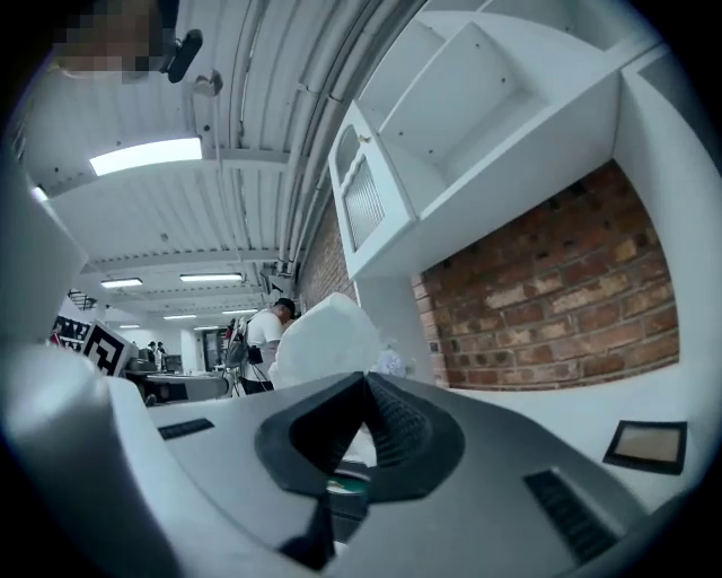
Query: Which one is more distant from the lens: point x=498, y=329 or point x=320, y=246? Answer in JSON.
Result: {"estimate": "point x=320, y=246"}
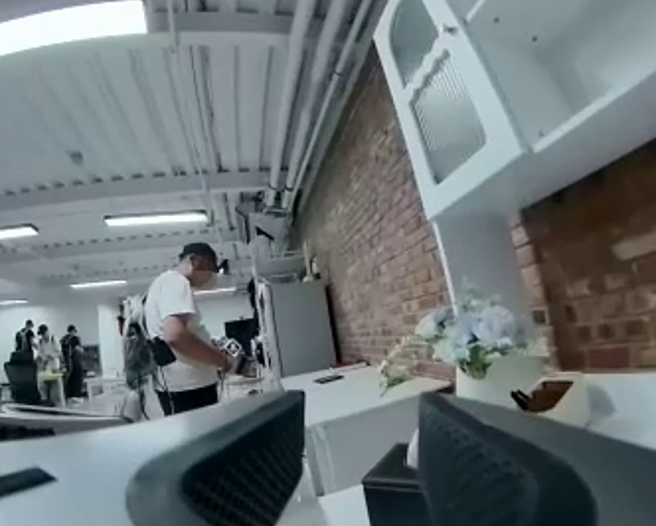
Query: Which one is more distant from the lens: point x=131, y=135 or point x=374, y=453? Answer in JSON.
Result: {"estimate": "point x=131, y=135"}
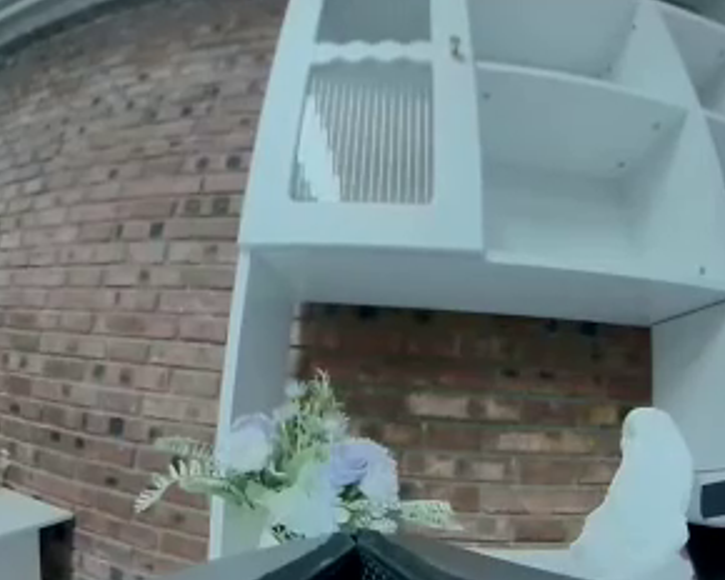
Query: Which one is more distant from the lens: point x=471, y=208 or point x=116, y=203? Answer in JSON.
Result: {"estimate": "point x=116, y=203"}
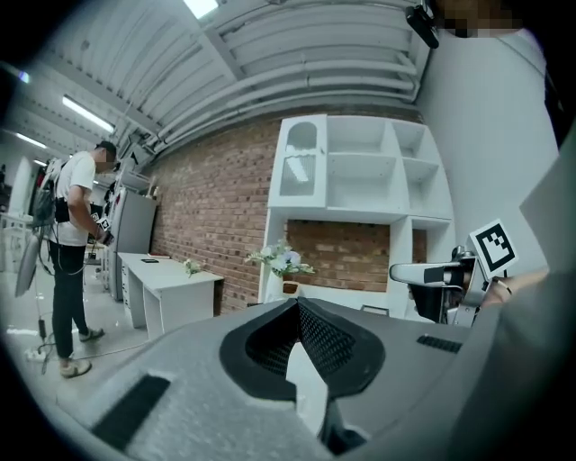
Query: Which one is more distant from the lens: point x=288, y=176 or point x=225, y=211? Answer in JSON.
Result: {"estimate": "point x=225, y=211"}
